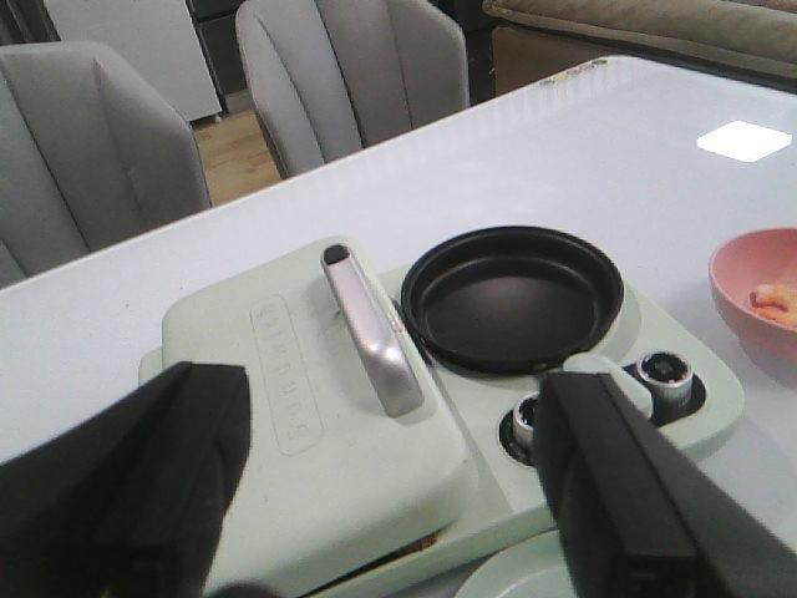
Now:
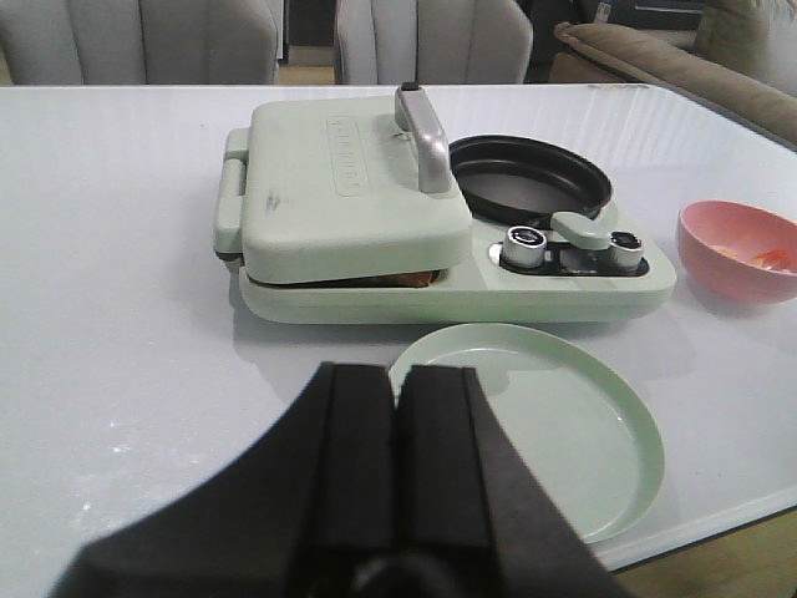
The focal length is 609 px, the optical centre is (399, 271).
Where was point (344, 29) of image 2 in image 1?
[262, 99]
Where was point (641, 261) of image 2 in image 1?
[693, 381]
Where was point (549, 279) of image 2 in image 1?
hidden
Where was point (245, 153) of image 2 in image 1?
hidden
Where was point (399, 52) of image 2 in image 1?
[329, 100]
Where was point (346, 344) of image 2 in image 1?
out of view
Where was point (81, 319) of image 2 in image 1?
out of view
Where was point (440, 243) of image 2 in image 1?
[433, 500]
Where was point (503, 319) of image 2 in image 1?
[545, 532]
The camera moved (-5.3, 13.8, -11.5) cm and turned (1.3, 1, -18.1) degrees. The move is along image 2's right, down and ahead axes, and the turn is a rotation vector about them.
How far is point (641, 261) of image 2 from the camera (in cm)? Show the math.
Match in image 1: (693, 381)
Lens distortion: small
Corrected for the turn = (693, 381) rotated by (-1.3, -1, 18.1) degrees = (631, 478)
Parallax in y = 478 - 261 = 217 px
Pixels from centre = 478 - 271 = 207 px
Depth = (focal length × move down - pixels from centre × move ahead) / parallax = (609 × 13.8 - 207 × (-11.5)) / 217 = (8404.2 - (-2380.5)) / 217 = 10784.7 / 217 = 49.7 cm
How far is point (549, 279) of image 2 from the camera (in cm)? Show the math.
Match in image 1: hidden, so can't triangulate
Depth by eye ≈ 46.5 cm
